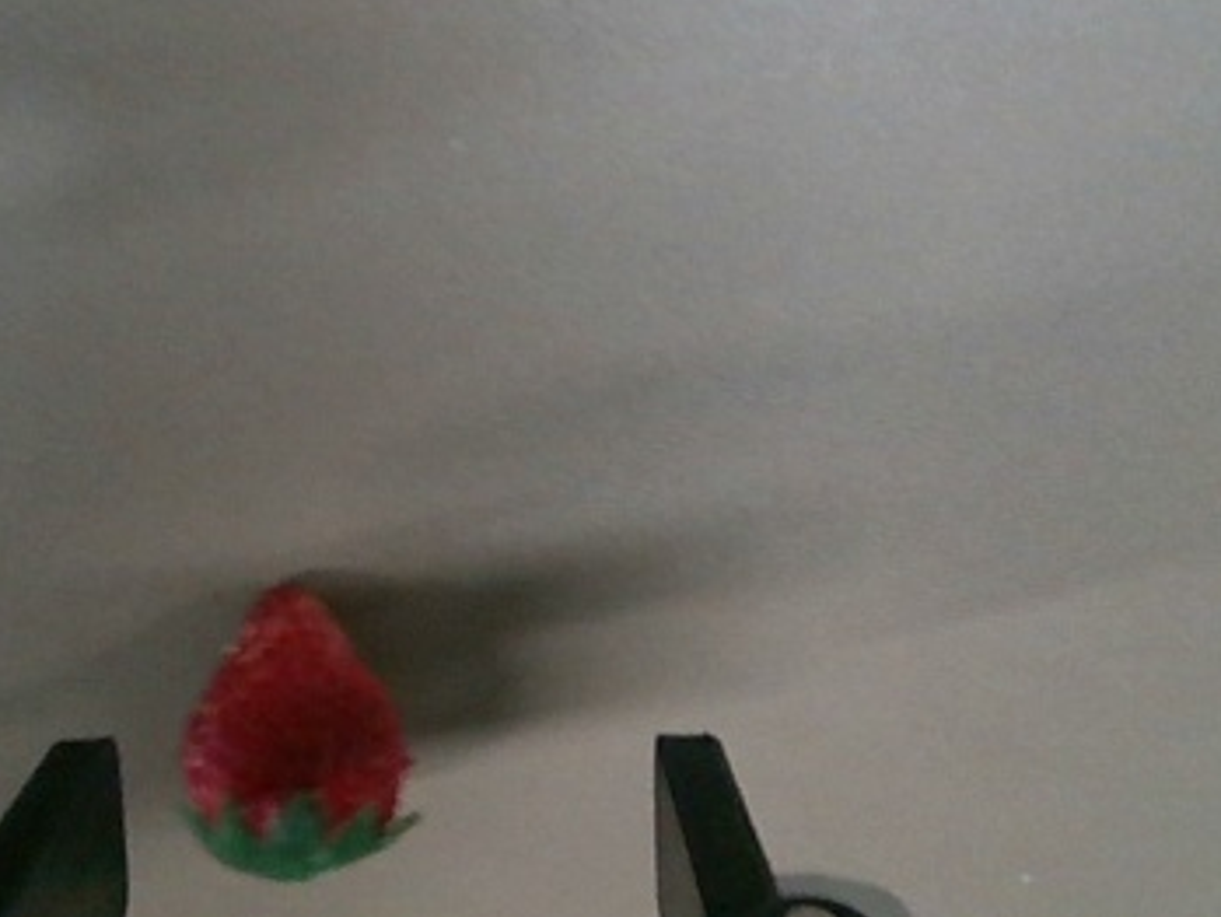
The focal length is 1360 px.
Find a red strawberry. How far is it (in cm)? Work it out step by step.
Position in the image: (295, 750)
Edge pixels: (221, 664), (361, 856)
Apparent span = √((361 - 221)² + (856 - 664)²) = 238 px
Real span ≈ 3.2 cm
Depth = focal length × real span / apparent span = 1360 × 3.2 / 238 = 18.3 cm
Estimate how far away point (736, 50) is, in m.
0.177
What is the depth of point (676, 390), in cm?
19.0
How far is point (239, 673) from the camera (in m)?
0.184
